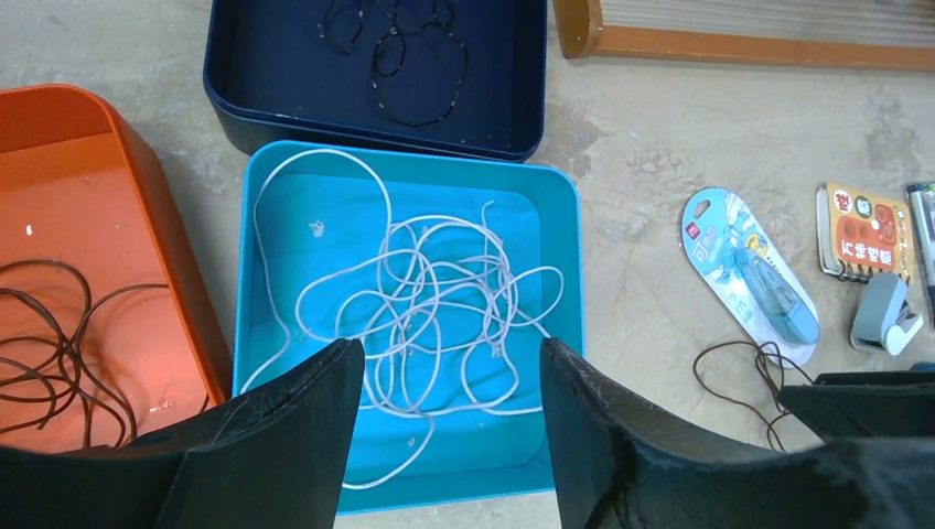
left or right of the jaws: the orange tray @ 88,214 left
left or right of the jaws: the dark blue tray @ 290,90 left
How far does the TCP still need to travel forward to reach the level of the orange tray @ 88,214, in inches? approx. 4.4 inches
